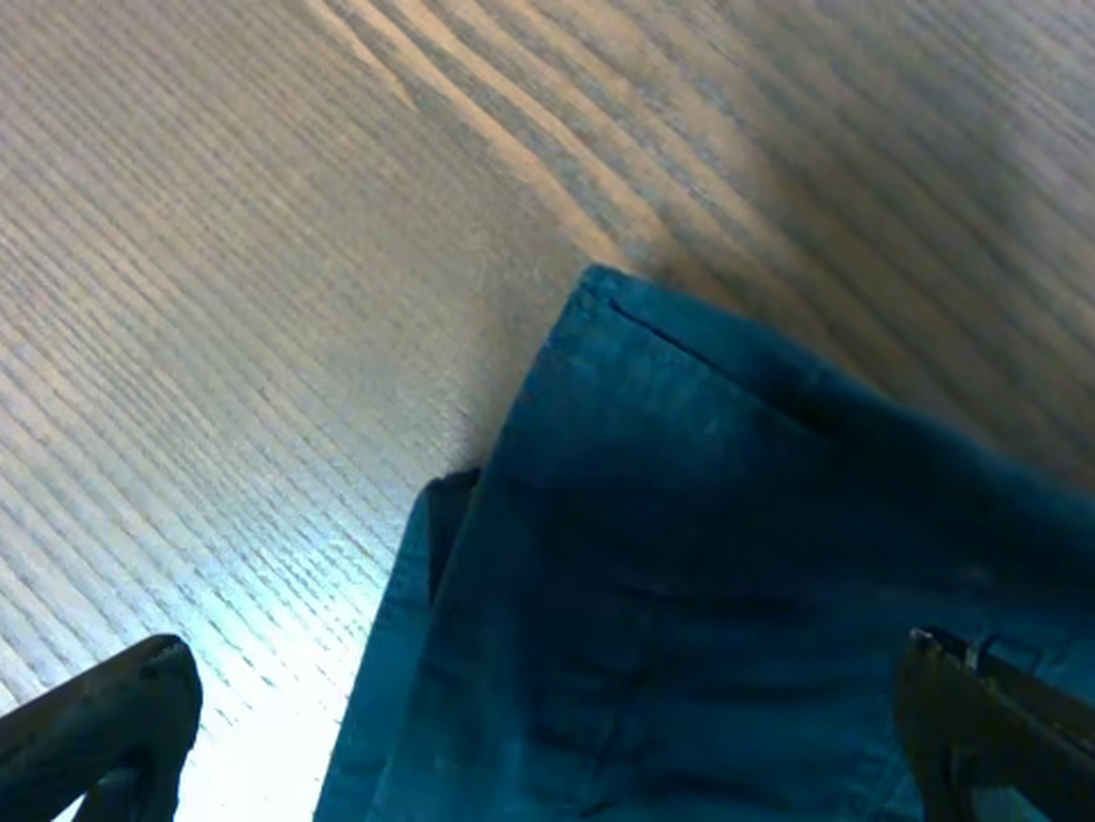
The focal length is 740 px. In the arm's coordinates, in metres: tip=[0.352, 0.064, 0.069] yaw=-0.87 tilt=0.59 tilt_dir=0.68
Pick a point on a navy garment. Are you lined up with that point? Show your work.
Navy garment: at (664, 585)
Going straight down, the gripper lands at: (536, 602)
Offset right in the image ≈ 0.031 m
Offset up in the image ≈ 0.004 m
Image right, in the arm's axes = (cos(yaw), sin(yaw)) = (cos(-0.87), sin(-0.87)) = (0.645, -0.764)
Image up, in the arm's axes = (-sin(yaw), cos(yaw)) = (0.764, 0.645)
Move = offset right · image right + offset up · image up = 0.031 · (0.645, -0.764) + 0.004 · (0.764, 0.645) = (0.023, -0.021) m
Target = tip + move = (0.352, 0.064) + (0.023, -0.021) = (0.375, 0.043) m
Distance to move = √(0.023² + (-0.021)²) = 0.031 m
Lined up (within 0.02 m)? 0.031 ≥ 0.02, so no
